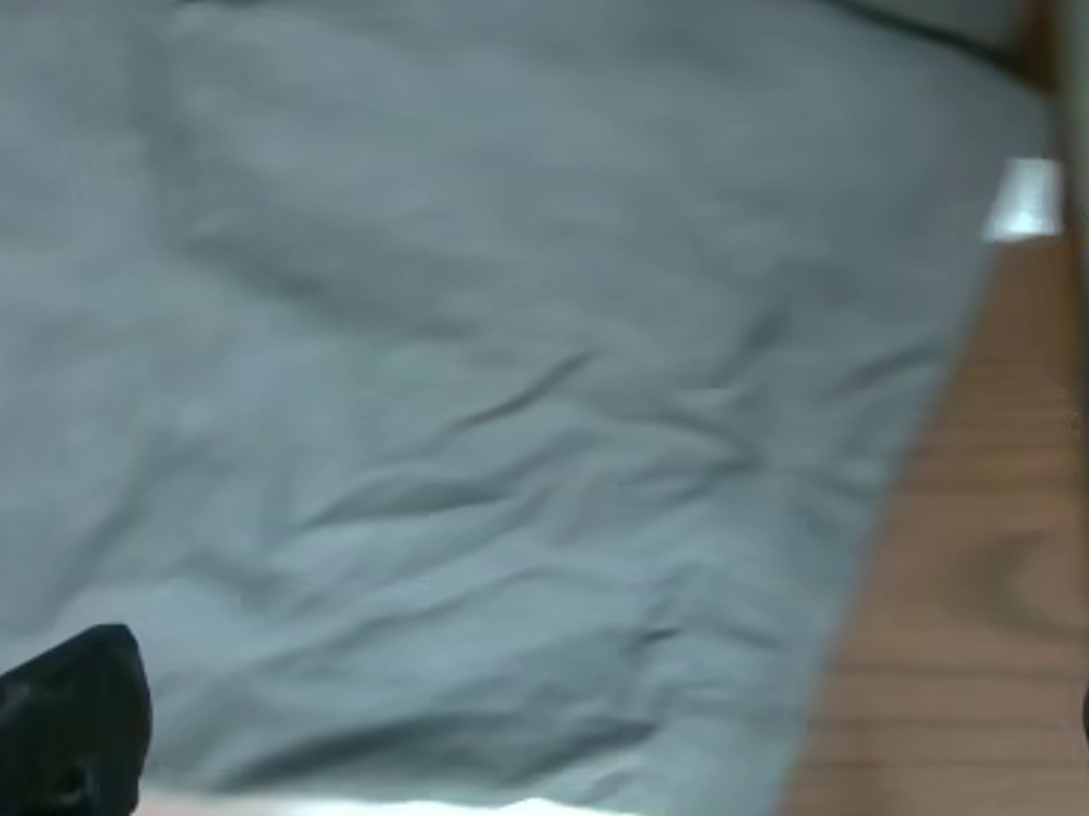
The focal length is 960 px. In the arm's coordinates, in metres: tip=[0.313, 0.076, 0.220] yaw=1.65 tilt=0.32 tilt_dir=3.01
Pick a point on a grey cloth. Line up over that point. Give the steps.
Grey cloth: pixel (334, 251)
Where the gripper would land: (566, 374)
Offset right in the picture ≈ -0.077 m
Offset up in the picture ≈ 0.041 m
Picture right, in the arm's axes = (cos(yaw), sin(yaw)) = (cos(1.65), sin(1.65)) = (-0.079, 0.997)
Picture up, in the arm's axes = (-sin(yaw), cos(yaw)) = (-0.997, -0.079)
Move = offset right × picture right + offset up × picture up = -0.077 × (-0.079, 0.997) + 0.041 × (-0.997, -0.079) = (-0.035, -0.080) m
Goal = tip + move = (0.313, 0.076) + (-0.035, -0.080) = (0.278, -0.004) m
Length of the move = √((-0.035)² + (-0.080)²) = 0.087 m
Lined up already (within 0.02 m)? 0.087 ≥ 0.02, so no
